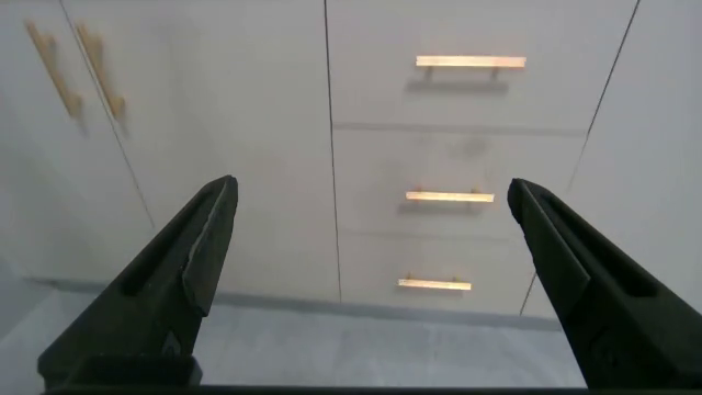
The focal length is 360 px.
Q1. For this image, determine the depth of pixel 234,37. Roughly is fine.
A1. ~54 cm.

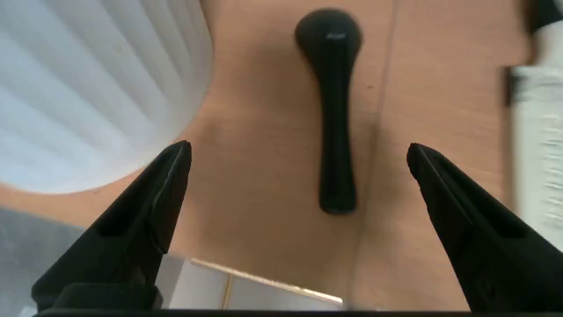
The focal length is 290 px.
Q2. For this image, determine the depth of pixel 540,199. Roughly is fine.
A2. ~17 cm.

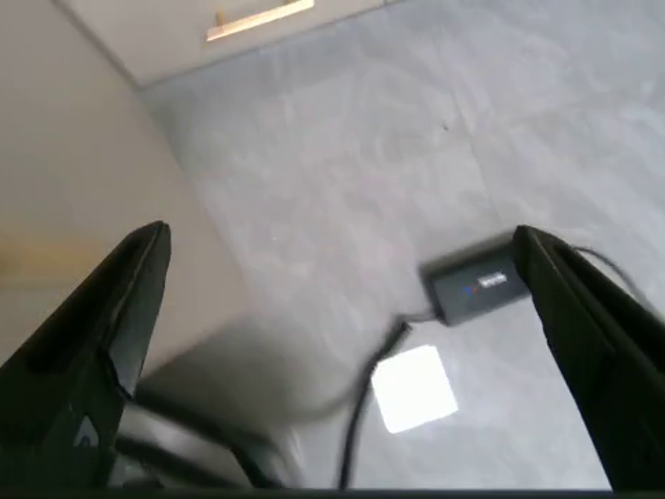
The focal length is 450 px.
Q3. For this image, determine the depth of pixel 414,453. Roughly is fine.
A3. ~77 cm.

